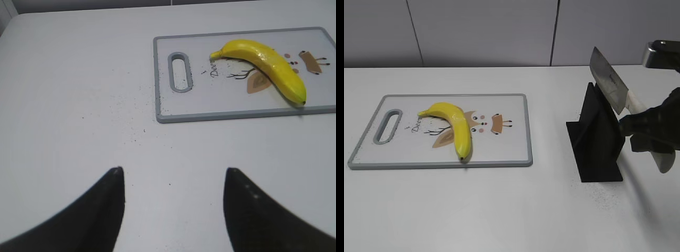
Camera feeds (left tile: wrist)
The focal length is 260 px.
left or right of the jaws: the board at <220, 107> It's right for the board at <220, 107>.
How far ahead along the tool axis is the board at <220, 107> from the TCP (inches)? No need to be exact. 12 in or so.
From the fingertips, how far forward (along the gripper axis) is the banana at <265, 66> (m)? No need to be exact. Around 0.36 m forward.
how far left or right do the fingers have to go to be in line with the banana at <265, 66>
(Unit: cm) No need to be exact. Should be 17 cm right.
